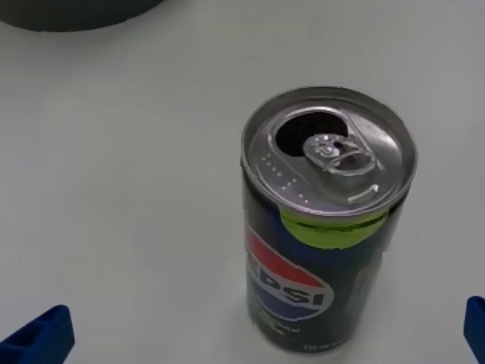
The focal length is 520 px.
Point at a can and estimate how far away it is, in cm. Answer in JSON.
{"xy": [325, 220], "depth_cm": 14.6}
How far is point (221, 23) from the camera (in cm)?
37.0
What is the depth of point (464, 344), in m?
0.229
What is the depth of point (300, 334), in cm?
20.7
